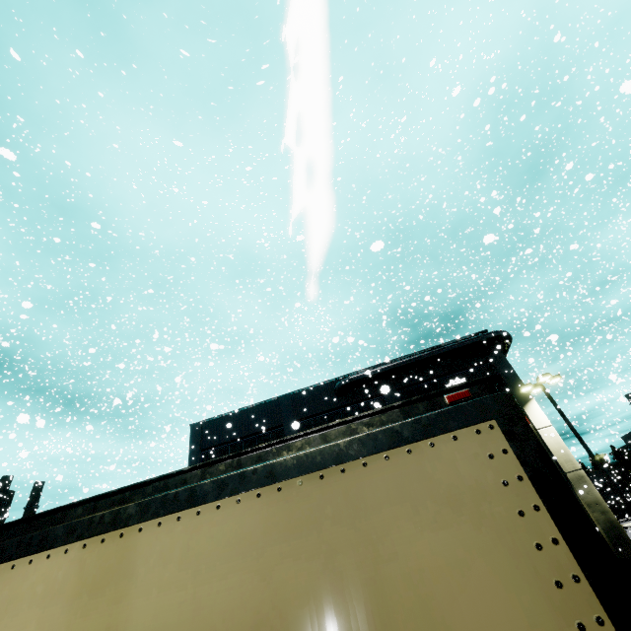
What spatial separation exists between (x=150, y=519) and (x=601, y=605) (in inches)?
82.2

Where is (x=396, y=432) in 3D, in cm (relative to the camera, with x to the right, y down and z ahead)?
(44, 63, 169)

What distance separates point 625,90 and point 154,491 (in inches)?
241

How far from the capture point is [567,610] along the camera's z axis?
118cm

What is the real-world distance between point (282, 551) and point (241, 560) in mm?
219

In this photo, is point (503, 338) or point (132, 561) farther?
point (503, 338)

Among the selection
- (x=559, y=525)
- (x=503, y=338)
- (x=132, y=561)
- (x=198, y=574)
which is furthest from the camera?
(x=503, y=338)

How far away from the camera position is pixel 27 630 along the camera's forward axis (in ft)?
5.39

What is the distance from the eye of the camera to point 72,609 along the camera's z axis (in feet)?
5.38

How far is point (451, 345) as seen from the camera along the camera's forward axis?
904 inches

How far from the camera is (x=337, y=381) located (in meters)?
25.2

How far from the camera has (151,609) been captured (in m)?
1.54

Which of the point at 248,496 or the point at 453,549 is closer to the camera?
the point at 453,549

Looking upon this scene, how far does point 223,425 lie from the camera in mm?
25750

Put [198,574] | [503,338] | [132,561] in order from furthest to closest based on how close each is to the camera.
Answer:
1. [503,338]
2. [132,561]
3. [198,574]

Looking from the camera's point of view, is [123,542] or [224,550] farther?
[123,542]

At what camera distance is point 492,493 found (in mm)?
1440

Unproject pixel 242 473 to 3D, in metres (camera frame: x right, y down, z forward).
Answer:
(-0.42, 0.90, 1.79)

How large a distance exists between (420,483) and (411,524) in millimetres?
178

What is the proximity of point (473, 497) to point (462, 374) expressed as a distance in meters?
24.0

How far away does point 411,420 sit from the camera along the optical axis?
1.71m

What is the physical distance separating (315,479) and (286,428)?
23.6 metres

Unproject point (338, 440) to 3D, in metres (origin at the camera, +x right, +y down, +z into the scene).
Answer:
(0.13, 0.70, 1.76)
